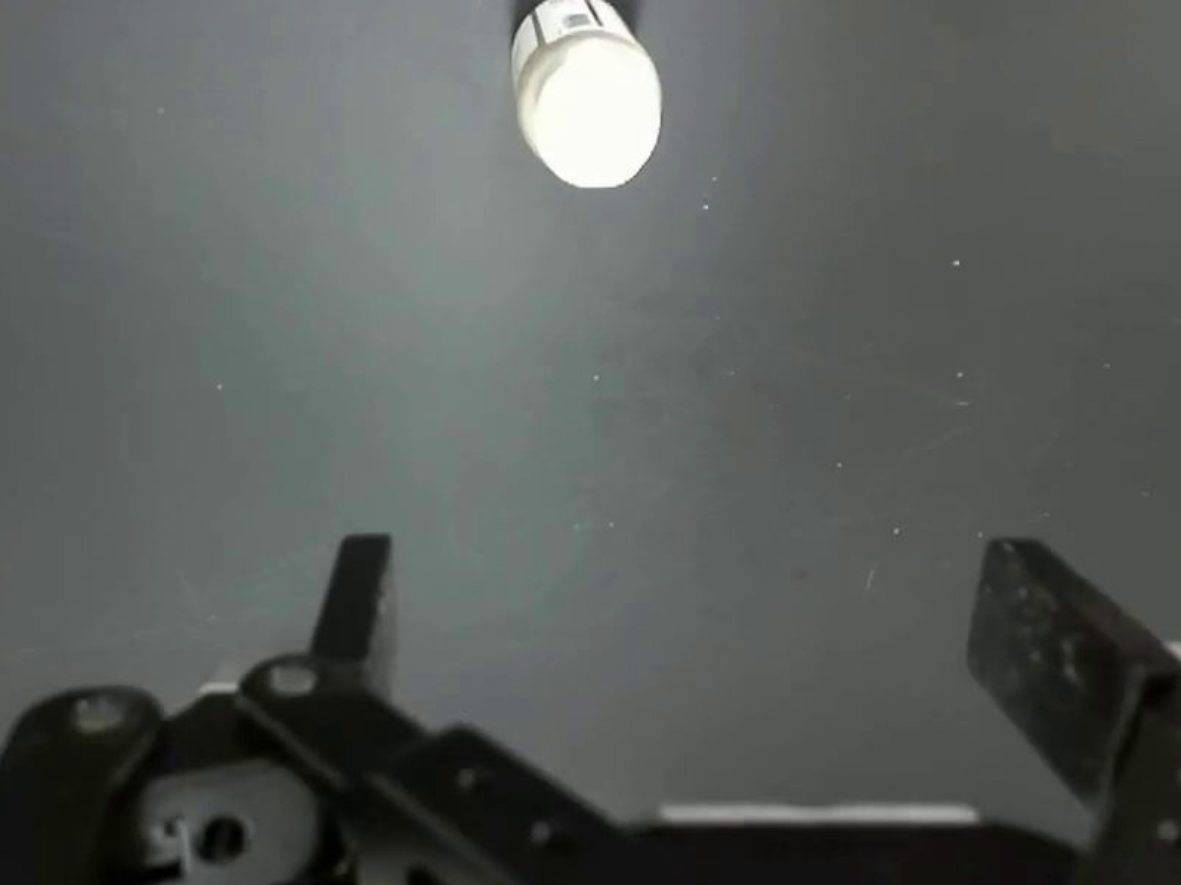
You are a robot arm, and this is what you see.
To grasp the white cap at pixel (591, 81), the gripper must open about 4.8 cm.
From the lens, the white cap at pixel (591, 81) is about 35.0 cm away.
